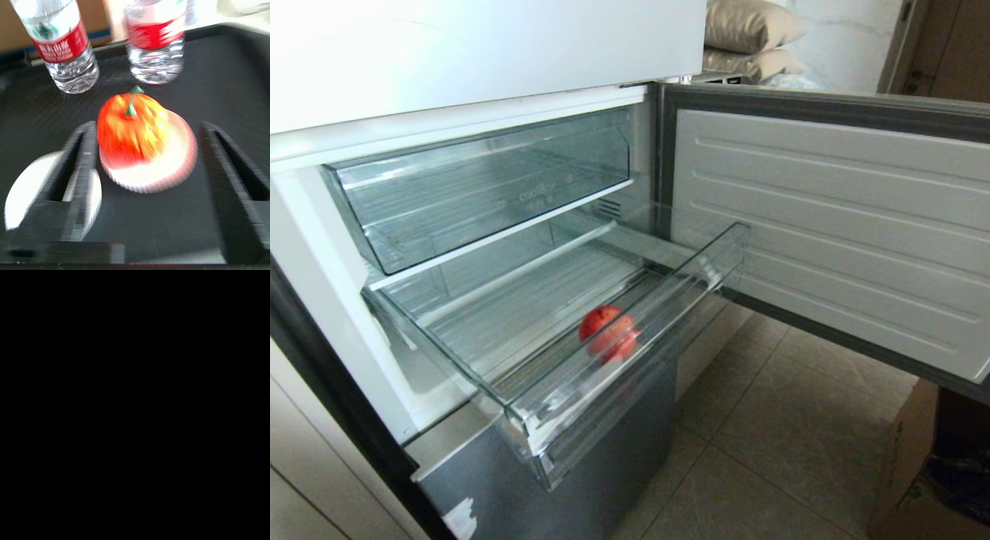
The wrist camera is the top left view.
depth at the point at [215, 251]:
8.8 inches.
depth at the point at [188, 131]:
11.5 inches.
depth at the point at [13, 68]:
15.6 inches.
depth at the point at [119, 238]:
9.5 inches.
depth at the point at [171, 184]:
10.4 inches.
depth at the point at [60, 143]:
12.6 inches.
